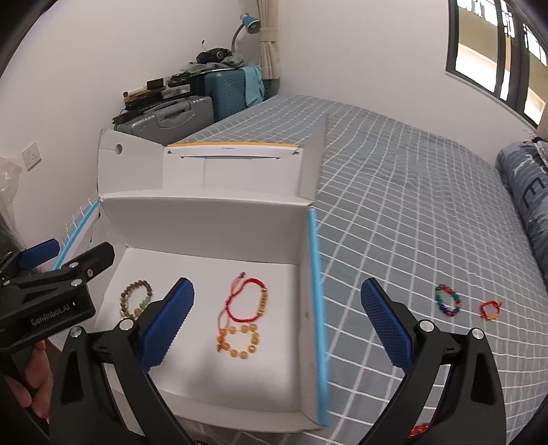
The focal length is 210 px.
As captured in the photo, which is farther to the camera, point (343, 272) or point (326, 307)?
point (343, 272)

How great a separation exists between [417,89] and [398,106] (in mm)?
160

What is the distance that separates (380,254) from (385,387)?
0.231m

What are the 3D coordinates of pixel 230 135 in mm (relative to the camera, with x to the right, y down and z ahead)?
(-188, -331, 739)

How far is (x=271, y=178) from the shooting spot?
46.2 centimetres

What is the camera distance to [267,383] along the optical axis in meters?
0.194

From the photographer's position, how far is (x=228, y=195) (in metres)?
0.250

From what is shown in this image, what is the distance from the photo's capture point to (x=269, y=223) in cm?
26.7

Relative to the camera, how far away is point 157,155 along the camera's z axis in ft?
1.385

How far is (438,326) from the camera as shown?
0.233 metres

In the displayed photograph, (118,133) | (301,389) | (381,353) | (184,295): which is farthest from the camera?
(118,133)

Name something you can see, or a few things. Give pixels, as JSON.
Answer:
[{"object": "small red bracelet", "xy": [490, 310]}, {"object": "multicoloured bead bracelet", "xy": [447, 301]}, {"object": "amber bead bracelet", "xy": [240, 342]}, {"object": "red cord bracelet", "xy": [247, 303]}, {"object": "brown bead bracelet", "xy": [135, 300]}, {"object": "dark blue pillow", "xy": [527, 192]}]

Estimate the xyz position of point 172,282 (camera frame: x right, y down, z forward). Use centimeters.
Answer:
(-16.5, 9.2, 28.5)

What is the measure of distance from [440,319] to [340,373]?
0.191 metres

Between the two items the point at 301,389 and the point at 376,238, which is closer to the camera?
the point at 301,389

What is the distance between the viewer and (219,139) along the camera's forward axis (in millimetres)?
706

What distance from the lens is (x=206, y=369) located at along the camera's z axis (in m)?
0.200

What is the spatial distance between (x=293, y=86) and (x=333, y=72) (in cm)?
27.4
